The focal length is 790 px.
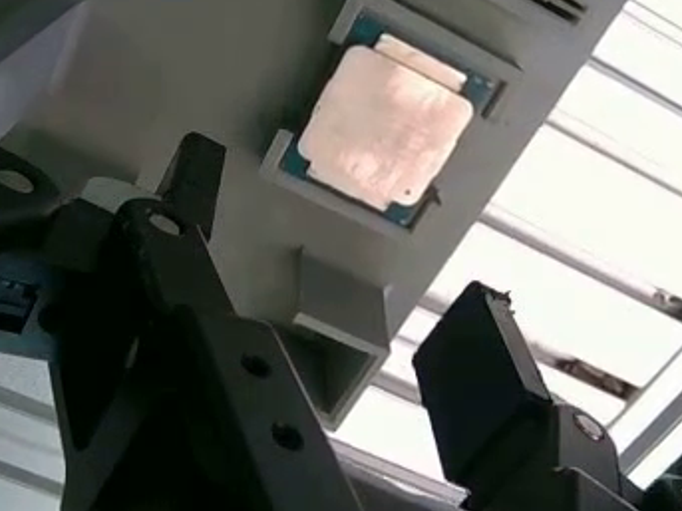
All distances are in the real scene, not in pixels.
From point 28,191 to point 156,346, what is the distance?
2.9 centimetres

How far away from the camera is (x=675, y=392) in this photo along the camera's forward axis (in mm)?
316

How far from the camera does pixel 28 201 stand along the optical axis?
0.327 feet

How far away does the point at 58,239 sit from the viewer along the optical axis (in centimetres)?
10.4

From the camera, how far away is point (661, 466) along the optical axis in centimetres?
33.1

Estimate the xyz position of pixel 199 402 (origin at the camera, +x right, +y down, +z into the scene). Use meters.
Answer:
(-0.015, 0.015, 0.081)

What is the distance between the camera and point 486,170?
26.2cm

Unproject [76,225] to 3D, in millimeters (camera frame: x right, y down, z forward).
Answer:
(-38, -4, 109)

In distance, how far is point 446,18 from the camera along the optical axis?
23.7 centimetres

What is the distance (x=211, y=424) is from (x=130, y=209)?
0.145 ft

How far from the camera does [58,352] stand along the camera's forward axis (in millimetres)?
104

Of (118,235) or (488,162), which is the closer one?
(118,235)

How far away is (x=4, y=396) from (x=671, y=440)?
272 millimetres

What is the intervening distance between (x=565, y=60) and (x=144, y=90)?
5.11 inches

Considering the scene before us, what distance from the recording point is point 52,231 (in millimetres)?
104

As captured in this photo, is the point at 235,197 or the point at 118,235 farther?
the point at 235,197

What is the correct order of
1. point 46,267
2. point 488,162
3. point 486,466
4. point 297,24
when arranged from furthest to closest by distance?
point 488,162 > point 297,24 > point 486,466 > point 46,267

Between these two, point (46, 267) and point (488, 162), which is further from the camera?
point (488, 162)

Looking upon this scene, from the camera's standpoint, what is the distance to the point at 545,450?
0.11 metres

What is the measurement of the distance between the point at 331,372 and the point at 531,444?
6.18 inches

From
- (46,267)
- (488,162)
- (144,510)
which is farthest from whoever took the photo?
(488,162)

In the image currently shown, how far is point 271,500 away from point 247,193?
0.20 meters

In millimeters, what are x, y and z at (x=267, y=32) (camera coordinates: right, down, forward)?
(-22, -67, 238)
